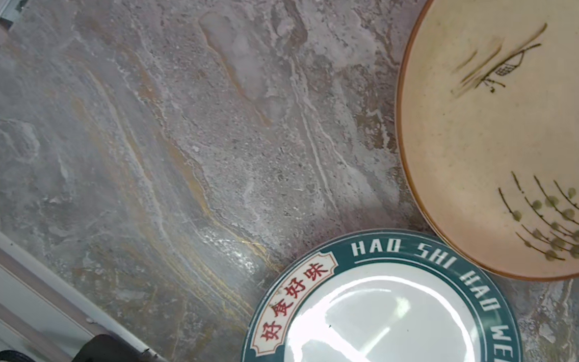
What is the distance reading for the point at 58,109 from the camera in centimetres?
23.3

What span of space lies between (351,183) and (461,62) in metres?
0.093

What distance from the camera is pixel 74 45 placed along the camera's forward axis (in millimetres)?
228

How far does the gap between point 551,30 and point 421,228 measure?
0.436 feet

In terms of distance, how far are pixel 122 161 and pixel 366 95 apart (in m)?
0.154

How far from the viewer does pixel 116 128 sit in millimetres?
229

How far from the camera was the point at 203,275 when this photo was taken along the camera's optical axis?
0.231 metres

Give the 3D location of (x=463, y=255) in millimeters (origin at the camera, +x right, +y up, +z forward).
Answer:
(98, -39, 178)

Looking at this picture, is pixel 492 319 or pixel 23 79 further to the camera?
pixel 23 79

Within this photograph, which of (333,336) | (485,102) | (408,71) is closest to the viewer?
(408,71)

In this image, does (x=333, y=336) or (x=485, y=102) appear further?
(x=333, y=336)

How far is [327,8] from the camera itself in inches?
8.22

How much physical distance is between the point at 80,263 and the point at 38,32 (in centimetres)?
12.9

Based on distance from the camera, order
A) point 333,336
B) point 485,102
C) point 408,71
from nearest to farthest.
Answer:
point 408,71, point 485,102, point 333,336

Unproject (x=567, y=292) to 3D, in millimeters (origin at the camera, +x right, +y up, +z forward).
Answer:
(191, -71, 204)

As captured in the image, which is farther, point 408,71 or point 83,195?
point 83,195

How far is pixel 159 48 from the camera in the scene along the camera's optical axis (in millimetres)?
223

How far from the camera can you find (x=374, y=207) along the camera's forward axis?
0.216 metres

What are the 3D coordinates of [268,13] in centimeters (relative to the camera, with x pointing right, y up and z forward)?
(-1.0, 9.0, 21.3)

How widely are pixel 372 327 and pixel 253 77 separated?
0.167 m

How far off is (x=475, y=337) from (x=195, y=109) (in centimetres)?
22.6

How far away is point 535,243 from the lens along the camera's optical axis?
0.624ft

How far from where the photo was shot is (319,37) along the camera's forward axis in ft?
0.692
